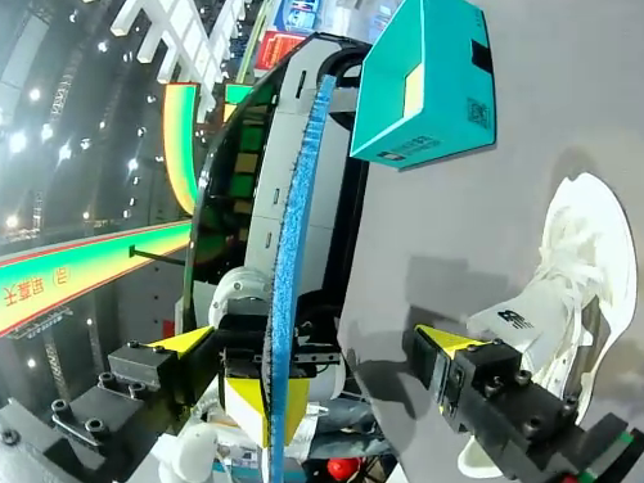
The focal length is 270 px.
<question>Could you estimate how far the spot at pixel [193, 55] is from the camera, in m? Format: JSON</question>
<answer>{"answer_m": 5.29}</answer>
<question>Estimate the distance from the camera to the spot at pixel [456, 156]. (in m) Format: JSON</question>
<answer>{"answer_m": 0.44}</answer>
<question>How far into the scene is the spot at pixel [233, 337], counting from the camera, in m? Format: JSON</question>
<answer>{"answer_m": 0.20}</answer>
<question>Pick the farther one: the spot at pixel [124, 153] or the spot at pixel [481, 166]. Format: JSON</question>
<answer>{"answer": "spot at pixel [124, 153]"}</answer>
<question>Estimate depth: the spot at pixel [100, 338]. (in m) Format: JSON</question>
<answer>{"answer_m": 4.55}</answer>
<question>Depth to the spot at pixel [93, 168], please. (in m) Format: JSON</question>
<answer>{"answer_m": 4.03}</answer>
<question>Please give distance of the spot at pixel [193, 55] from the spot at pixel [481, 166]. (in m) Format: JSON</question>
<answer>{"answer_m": 7.68}</answer>
